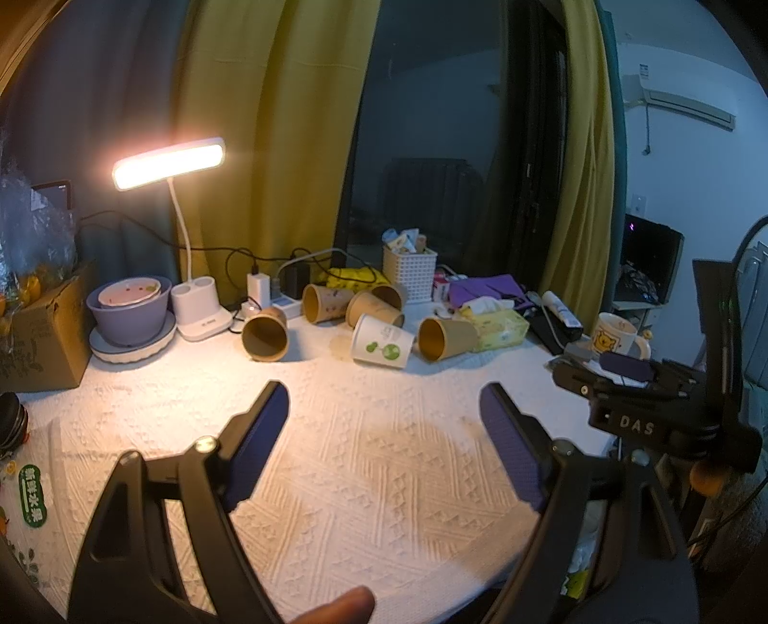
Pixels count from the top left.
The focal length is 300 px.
- Grasp planning: width of the white paper cup at x=382, y=343 in centimeters?
- 8 centimetres
- Which is nearer to us in this shot, the brown cup at x=364, y=302 or the white paper cup at x=382, y=343?
- The white paper cup
- I want to know how far the desk lamp is from the camera. Report lengths in centimeters.
- 46 centimetres
- Length of the straight line joining the white paper cup at x=382, y=343 and the brown cup at x=364, y=302 in centimeters?
- 11 centimetres
